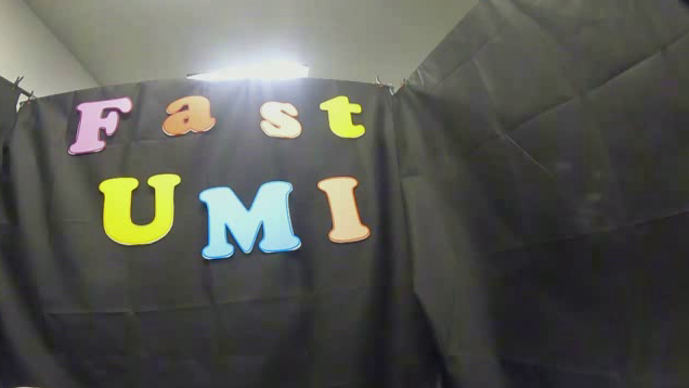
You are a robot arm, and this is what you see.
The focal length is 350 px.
<question>I need the actual distance from the surface at [177, 363] to the surface at [199, 247], not the on-screen one. I need it in inches. Round it.</question>
<answer>Around 19 in</answer>
<question>Say whether the surface at [177, 363] is located less than 20 in from the camera that shot this. (Y/N)</question>
<answer>N</answer>
<question>Distance of the surface at [439, 31] relative to the surface at [133, 203]? I need it in inches. Round it.</question>
<answer>Around 122 in</answer>
<question>What is the depth value of the surface at [439, 31]? I need it in inches. Round it.</question>
<answer>Around 118 in</answer>
